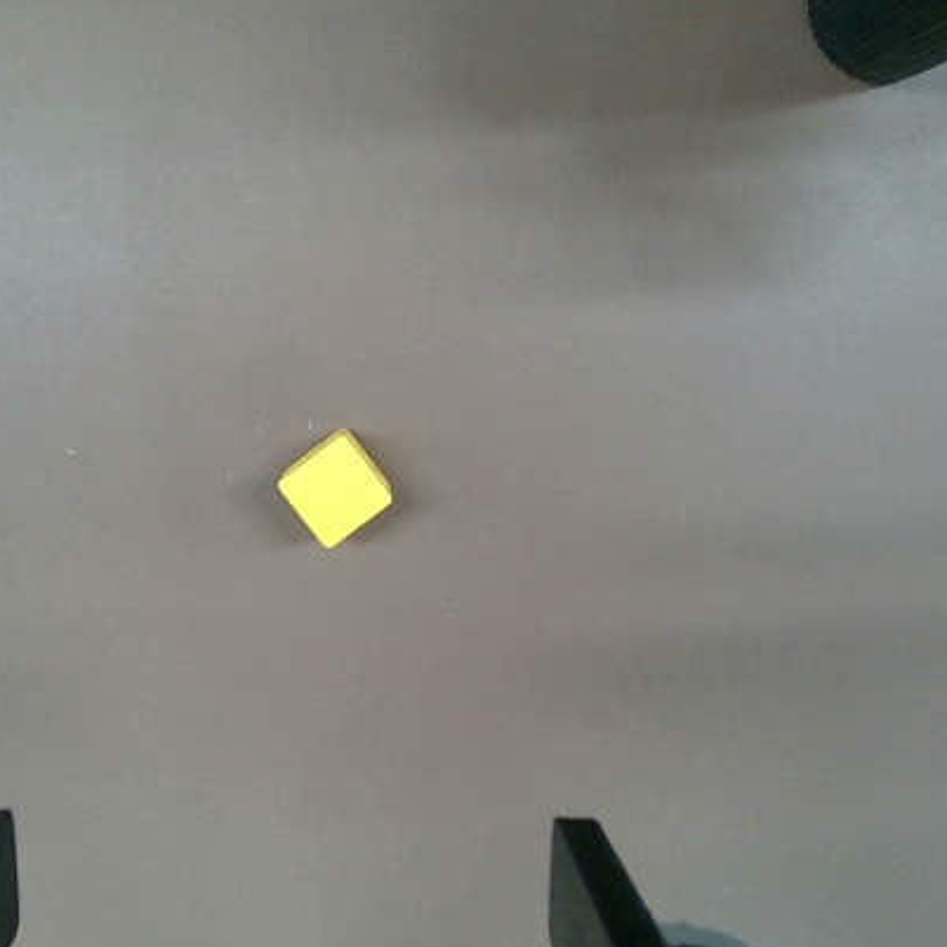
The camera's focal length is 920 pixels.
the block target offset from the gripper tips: 0.3 cm to the right, 2.9 cm up and 37.1 cm forward.
